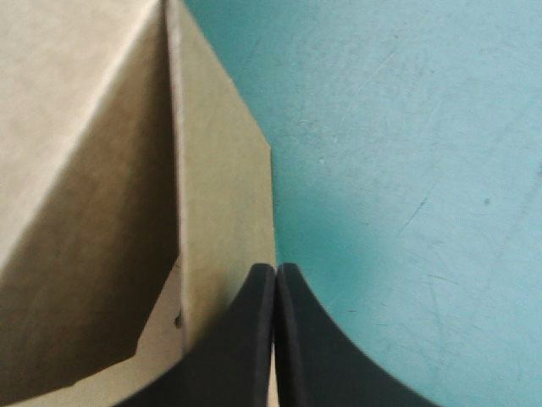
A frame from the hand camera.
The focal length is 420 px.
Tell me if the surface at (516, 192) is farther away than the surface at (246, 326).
yes

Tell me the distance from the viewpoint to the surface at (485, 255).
10.2 inches

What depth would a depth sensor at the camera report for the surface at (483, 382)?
10.1 inches

